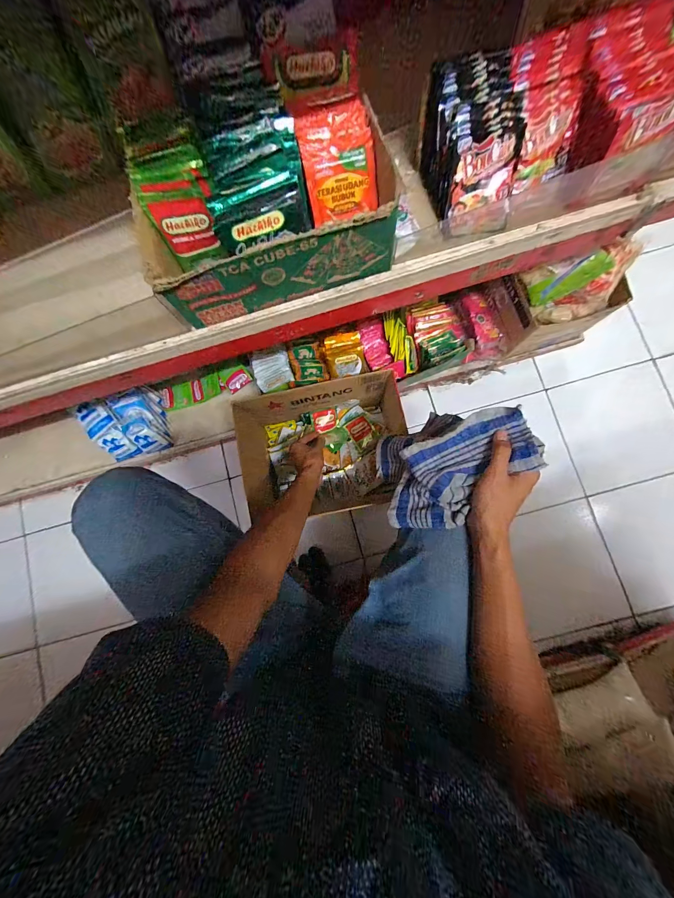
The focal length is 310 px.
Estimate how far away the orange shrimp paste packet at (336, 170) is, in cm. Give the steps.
Endpoints: (328, 105), (351, 220)
Actual size ≈ 12.1 cm
Apparent size = √((351 − 328)² + (220 − 105)²) = 117 px
Depth = focal length × actual size / apparent size = 310 × 12.1 / 117 = 32.1 cm
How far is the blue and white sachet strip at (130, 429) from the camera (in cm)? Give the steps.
Endpoints: (89, 438), (166, 414)
Actual size ≈ 20.5 cm
Apparent size = √((166 − 89)² + (438 − 414)²) = 81 px
Depth = focal length × actual size / apparent size = 310 × 20.5 / 81 = 78.5 cm
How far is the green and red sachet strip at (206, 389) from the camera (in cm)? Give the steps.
Endpoints: (161, 404), (251, 373)
Actual size ≈ 24.4 cm
Apparent size = √((251 − 161)² + (404 − 373)²) = 95 px
Depth = focal length × actual size / apparent size = 310 × 24.4 / 95 = 79.6 cm
